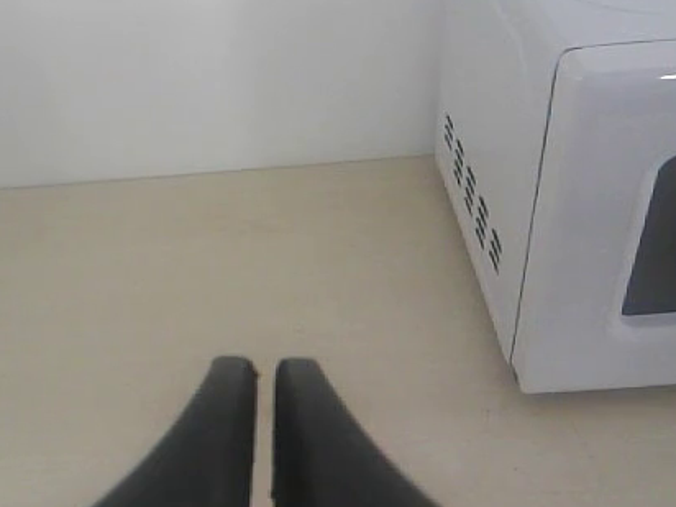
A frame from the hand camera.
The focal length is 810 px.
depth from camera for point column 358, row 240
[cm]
70.4
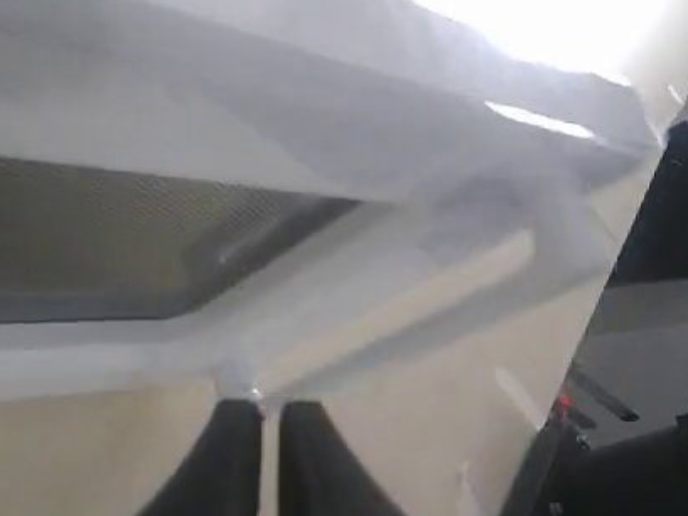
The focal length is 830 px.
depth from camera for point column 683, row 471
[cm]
50.7
